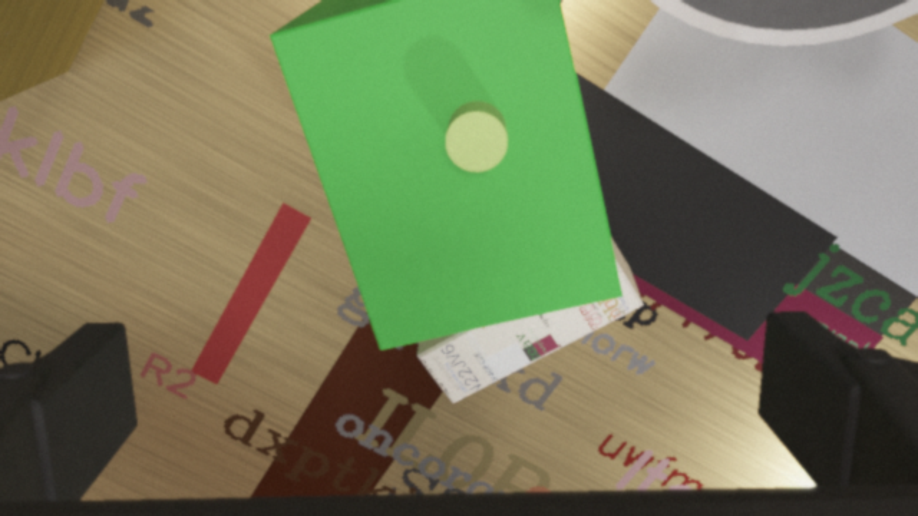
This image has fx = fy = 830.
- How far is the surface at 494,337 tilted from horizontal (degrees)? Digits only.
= 0
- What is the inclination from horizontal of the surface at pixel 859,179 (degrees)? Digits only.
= 0
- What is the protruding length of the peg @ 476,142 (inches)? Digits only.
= 0.3
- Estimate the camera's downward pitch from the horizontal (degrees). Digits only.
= 66
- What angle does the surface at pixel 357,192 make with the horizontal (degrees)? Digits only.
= 0
